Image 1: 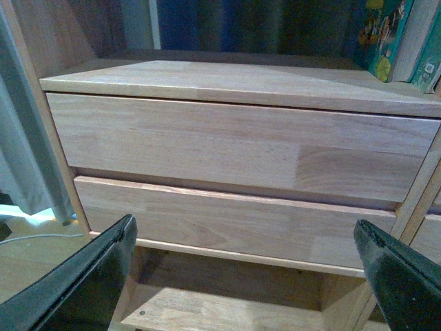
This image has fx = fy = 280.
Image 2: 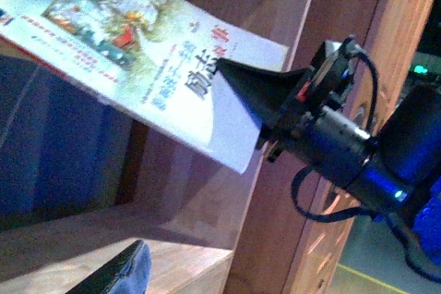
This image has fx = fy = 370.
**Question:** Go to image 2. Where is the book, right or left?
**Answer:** left

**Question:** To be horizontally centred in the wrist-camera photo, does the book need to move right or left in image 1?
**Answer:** left

